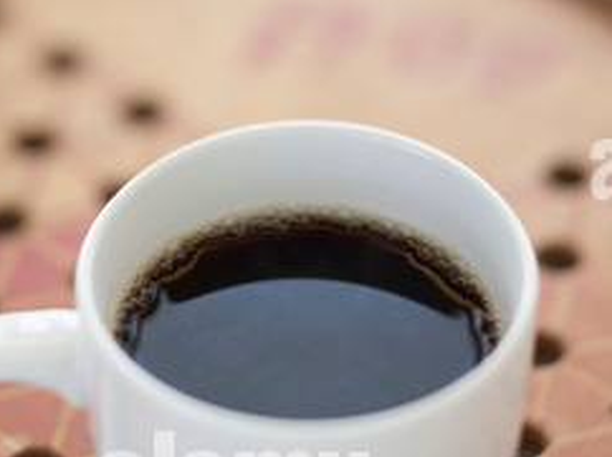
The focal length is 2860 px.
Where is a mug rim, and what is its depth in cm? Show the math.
Pixel: (304, 422)
Edges: (77, 291), (537, 296)
Size in pixels = √((537 - 77)² + (296 - 291)²) = 460 px
Actual size ≈ 8.1 cm
Distance from the camera = focal length × actual size / size in pixels = 2860 × 8.1 / 460 = 50.4 cm
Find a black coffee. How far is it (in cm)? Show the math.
Pixel: (304, 316)
Edges: (117, 316), (496, 321)
Size in pixels = √((496 - 117)² + (321 - 316)²) = 379 px
Actual size ≈ 7.4 cm
Distance from the camera = focal length × actual size / size in pixels = 2860 × 7.4 / 379 = 55.8 cm
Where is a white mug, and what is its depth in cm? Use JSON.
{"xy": [410, 445], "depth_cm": 50.2}
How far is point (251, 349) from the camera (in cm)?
55.3
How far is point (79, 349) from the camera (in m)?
0.529
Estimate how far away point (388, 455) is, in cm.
50.2
